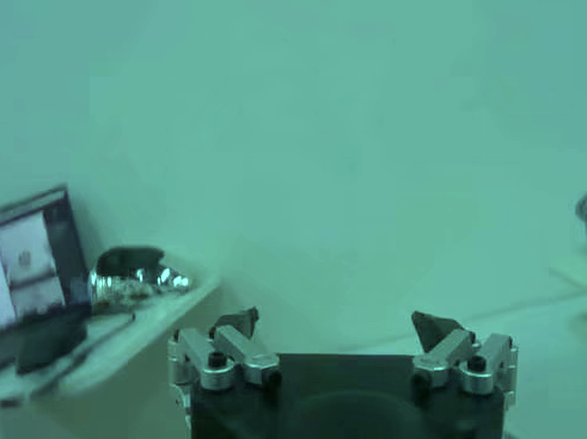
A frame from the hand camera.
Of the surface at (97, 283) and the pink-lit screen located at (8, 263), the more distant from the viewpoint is the pink-lit screen located at (8, 263).
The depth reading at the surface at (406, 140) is 0.644 meters.
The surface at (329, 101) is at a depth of 0.668 meters.
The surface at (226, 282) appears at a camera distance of 0.771 meters.
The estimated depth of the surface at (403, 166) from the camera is 0.652 meters.
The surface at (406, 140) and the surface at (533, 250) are 0.276 meters apart.
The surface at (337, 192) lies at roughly 0.687 meters from the camera.
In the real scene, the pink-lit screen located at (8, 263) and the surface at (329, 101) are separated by 0.731 meters, point to point.
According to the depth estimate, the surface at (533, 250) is 0.617 meters from the camera.
